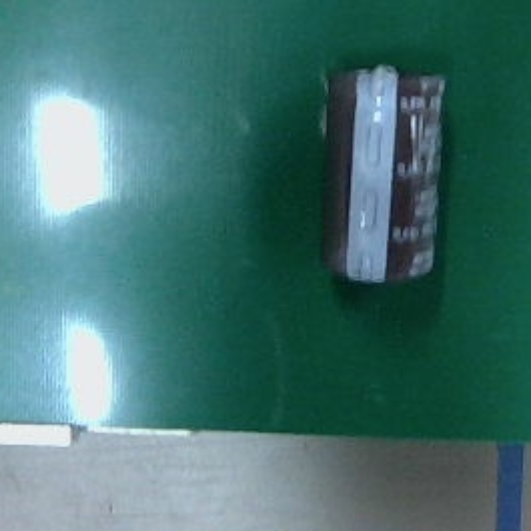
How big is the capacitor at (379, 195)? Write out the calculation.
Physical size ≈ 5.9 cm
Edges: (376, 282), (386, 66)
Size in pixels = √((386 - 376)² + (282 - 66)²) = 216 px
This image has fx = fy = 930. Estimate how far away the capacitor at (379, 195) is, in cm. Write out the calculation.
Distance = focal length · physical size / size in pixels = 930 · 5.9 / 216 = 25.4 cm
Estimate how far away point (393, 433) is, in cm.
27.4
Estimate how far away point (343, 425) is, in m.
0.272
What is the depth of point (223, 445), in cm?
34.9
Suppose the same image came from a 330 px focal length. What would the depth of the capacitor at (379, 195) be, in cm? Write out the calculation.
Distance = focal length · physical size / size in pixels = 330 · 5.9 / 216 = 9.0 cm
